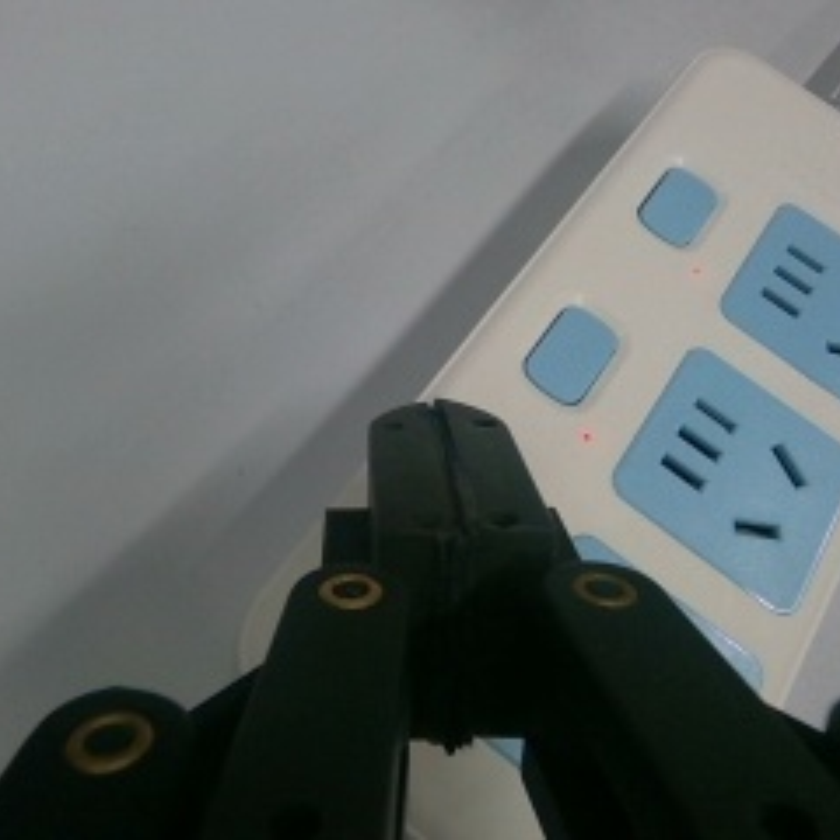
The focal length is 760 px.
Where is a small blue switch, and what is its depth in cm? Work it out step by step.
Location: (677, 208)
Edge pixels: (656, 190), (704, 226)
Apparent size = sqrt((704 - 656)^2 + (226 - 190)^2) = 60 px
Actual size: about 1.1 cm
Depth = focal length * actual size / apparent size = 760 * 1.1 / 60 = 13.9 cm
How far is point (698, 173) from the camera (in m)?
0.148
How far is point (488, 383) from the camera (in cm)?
12.4
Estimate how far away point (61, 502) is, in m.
0.134
